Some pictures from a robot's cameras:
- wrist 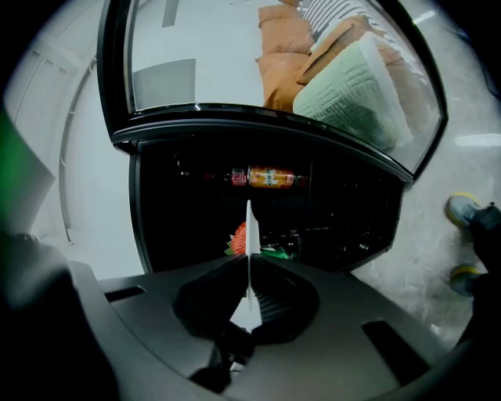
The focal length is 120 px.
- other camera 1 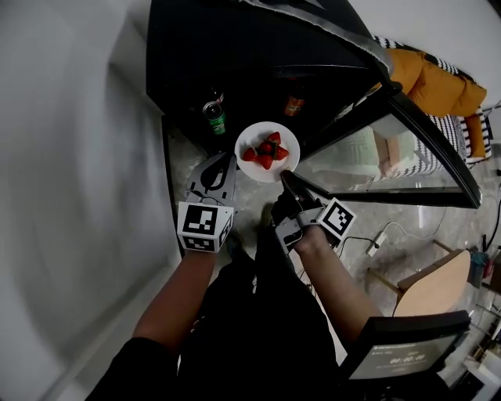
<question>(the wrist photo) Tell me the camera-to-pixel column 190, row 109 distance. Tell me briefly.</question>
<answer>The depth is 12.7 centimeters.</answer>
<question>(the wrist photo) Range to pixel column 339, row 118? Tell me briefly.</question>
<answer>28.3 centimeters.</answer>
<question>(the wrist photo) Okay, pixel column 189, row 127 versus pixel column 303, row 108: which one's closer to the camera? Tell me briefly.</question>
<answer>Pixel column 189, row 127 is closer to the camera.</answer>
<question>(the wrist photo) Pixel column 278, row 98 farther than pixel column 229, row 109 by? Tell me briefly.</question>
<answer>The gap is 28.8 centimeters.</answer>
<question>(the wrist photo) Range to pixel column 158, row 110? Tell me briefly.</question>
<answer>Around 11.9 centimeters.</answer>
